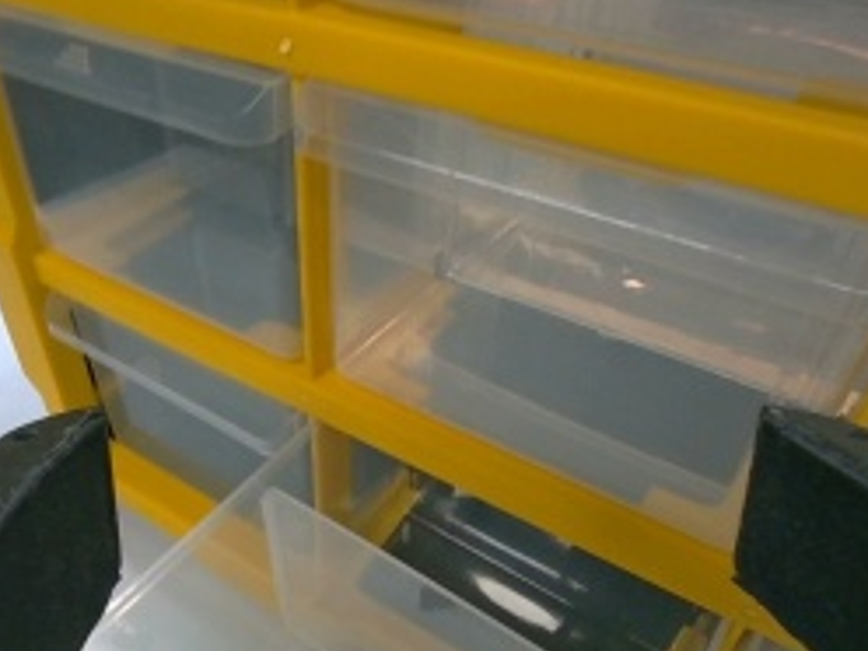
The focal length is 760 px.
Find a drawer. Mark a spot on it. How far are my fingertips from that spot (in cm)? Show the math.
Where the fingertips would meet: at (422, 439), depth ≈ 11.2 cm
Drawer: at (589, 302), depth ≈ 15.7 cm
Forward = object depth − fingertip depth = 15.7 − 11.2 = 4.5 cm
Right of the fingertips ≈ 3.8 cm
Down from the fingertips ≈ -2.6 cm
Total distance = √(forward² + right² + down²) = √(4.5² + 3.8² + (-2.6)²) = 6.4 cm
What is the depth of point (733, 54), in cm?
11.7
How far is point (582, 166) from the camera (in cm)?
13.2
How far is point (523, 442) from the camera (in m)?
0.19
